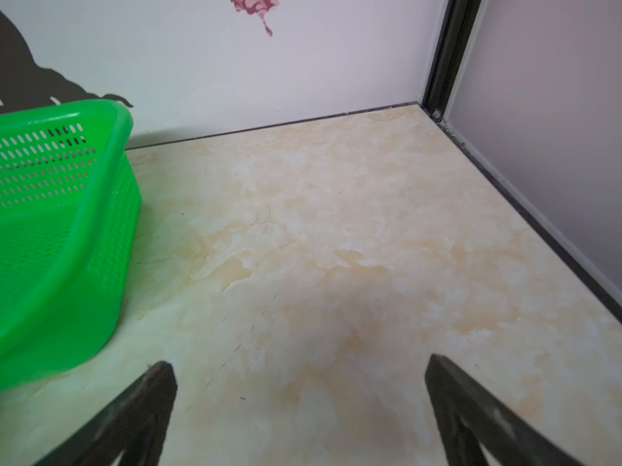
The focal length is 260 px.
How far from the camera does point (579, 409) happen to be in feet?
0.576

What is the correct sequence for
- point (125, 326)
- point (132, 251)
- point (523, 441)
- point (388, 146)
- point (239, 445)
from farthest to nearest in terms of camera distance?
point (388, 146), point (132, 251), point (125, 326), point (239, 445), point (523, 441)

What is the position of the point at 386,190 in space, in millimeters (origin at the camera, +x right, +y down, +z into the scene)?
(87, -47, 308)

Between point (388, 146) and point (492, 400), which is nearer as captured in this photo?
point (492, 400)

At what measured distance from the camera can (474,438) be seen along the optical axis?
0.076 m

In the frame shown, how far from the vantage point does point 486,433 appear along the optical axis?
7.0cm

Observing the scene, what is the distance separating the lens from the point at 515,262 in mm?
245

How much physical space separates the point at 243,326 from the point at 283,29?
37.2 centimetres

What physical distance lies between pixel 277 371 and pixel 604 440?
0.660 feet

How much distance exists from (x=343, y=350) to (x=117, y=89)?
0.448 metres

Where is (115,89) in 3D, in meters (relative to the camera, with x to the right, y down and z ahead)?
(-0.289, -0.197, 0.368)

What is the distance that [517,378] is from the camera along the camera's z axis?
187 mm

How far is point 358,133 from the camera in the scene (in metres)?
0.379

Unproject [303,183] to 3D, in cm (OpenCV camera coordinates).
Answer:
(-1.0, -5.6, 31.5)

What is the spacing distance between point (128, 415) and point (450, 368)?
0.314 ft

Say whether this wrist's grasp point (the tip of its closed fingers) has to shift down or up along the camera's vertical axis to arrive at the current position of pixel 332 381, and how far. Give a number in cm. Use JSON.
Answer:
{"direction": "down", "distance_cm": 5.1}

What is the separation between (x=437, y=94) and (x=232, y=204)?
15.31 inches

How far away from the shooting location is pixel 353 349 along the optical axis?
8.01 inches

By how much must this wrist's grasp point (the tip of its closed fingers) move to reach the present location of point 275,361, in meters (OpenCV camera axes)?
(-0.023, 0.040, 0.098)

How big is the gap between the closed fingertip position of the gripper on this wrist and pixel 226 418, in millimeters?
116

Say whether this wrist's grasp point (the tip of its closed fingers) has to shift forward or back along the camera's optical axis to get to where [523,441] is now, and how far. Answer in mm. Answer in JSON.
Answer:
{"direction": "back", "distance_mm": 32}

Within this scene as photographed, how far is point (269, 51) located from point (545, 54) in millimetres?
337

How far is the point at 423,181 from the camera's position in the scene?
316 millimetres

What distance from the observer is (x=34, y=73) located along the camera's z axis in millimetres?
338

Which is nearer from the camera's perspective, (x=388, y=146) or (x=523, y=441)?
(x=523, y=441)

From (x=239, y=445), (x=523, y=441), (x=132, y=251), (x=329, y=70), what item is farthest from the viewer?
(x=329, y=70)
